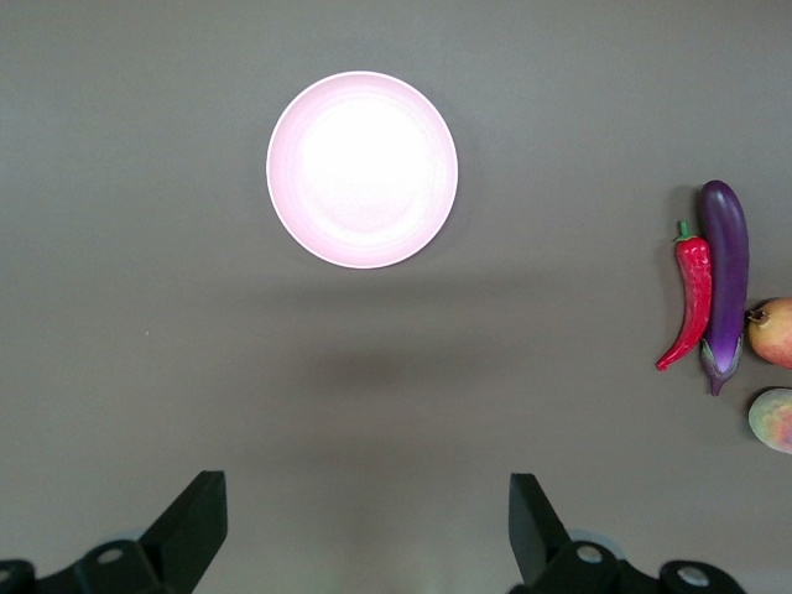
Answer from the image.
Question: To center the pink plate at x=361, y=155 on the gripper's axis, what sideways and vertical motion is required? Give it in mm.
Answer: 30 mm left / 186 mm up

Question: Looking down the gripper's axis, how far ahead of the tips is the pink plate? Give it in mm.
Answer: 356 mm

